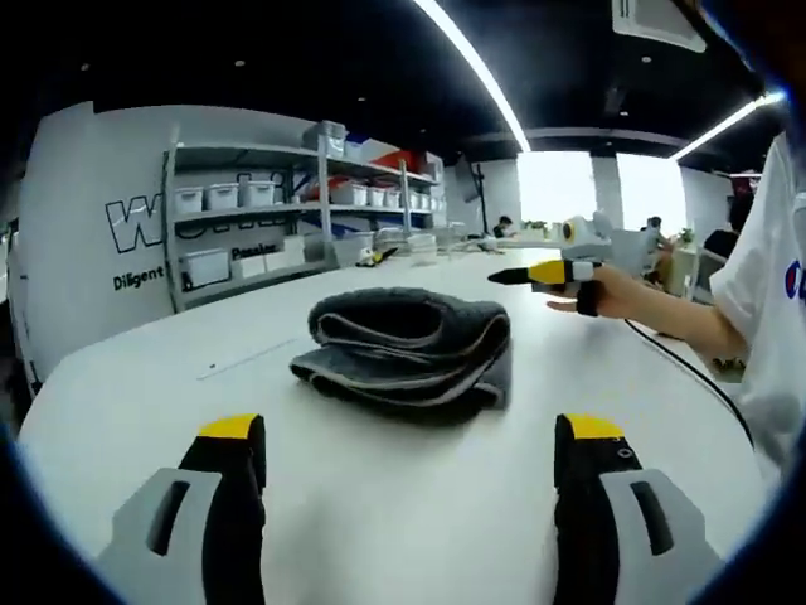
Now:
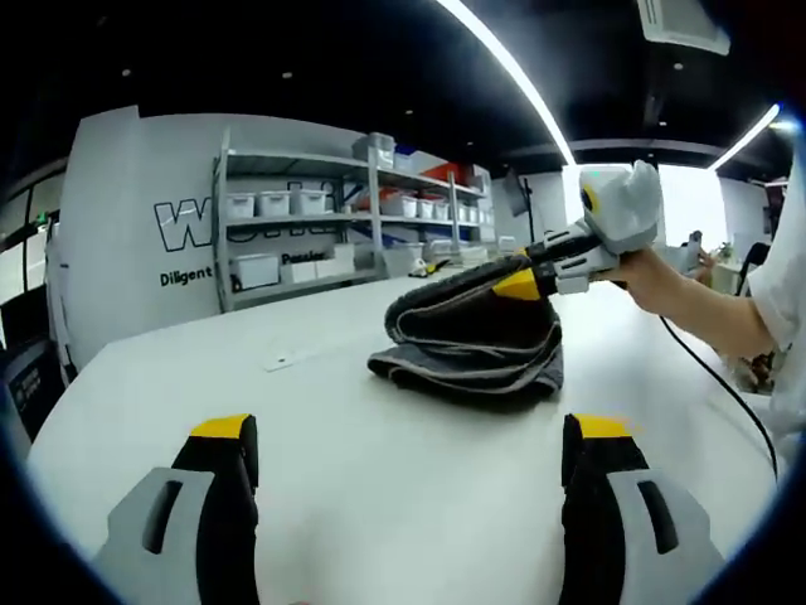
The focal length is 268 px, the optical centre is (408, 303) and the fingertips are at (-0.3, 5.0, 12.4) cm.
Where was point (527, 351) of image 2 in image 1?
[457, 355]
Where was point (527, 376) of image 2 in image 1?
[462, 383]
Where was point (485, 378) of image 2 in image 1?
[408, 389]
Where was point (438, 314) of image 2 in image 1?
[360, 317]
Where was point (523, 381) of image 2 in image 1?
[457, 389]
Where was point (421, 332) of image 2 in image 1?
[344, 334]
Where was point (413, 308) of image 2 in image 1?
[332, 311]
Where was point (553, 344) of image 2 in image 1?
[494, 343]
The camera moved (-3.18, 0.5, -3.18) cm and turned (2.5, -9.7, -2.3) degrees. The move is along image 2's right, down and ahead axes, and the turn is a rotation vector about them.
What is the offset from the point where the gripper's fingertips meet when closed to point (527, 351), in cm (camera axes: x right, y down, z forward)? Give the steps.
In image 1: (457, 355)
Lens distortion: too large to triangulate
Depth by eye ≈ 23.6 cm
Right of the camera ≈ 11.4 cm
Down from the camera ≈ 4.6 cm
Offset = (right, down, depth) - fingertips = (11.4, 4.6, 23.6) - (-0.3, 5.0, 12.4) = (11.7, -0.4, 11.2) cm
Would closing now pinch that exact spot? no
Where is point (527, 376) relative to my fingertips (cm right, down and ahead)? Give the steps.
In image 1: (462, 383)
Lens distortion: too large to triangulate
Depth by eye ≈ 21.9 cm
Right of the camera ≈ 10.7 cm
Down from the camera ≈ 6.6 cm
Offset = (right, down, depth) - fingertips = (10.7, 6.6, 21.9) - (-0.3, 5.0, 12.4) = (11.0, 1.6, 9.5) cm
Would closing now pinch that exact spot? no
